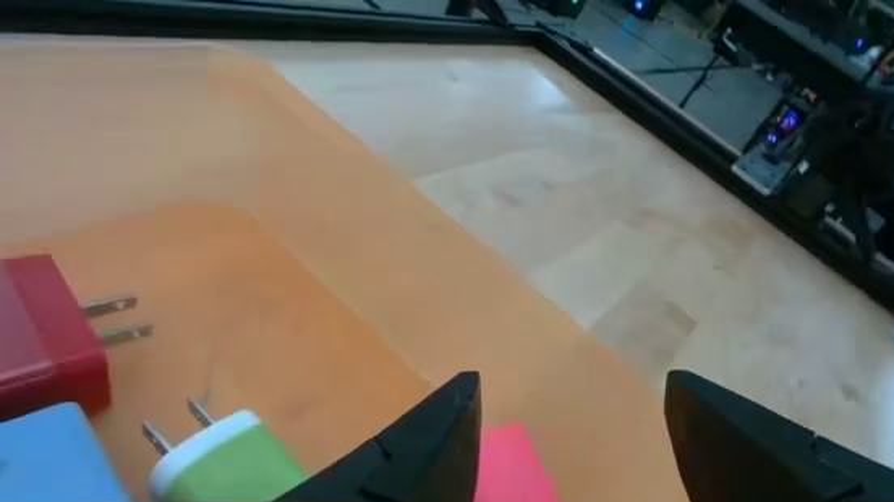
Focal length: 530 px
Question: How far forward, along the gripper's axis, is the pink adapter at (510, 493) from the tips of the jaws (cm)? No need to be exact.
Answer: 3 cm

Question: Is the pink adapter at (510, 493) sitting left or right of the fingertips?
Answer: left

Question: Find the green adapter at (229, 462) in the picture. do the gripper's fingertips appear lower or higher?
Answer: higher

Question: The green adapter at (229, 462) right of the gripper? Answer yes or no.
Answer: no

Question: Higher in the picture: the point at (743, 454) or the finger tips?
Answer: the finger tips

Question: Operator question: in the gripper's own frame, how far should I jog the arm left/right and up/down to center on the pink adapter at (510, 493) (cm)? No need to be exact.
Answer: left by 1 cm; down by 6 cm

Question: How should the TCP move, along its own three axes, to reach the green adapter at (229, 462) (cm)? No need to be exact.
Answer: left by 9 cm; down by 3 cm; forward by 2 cm

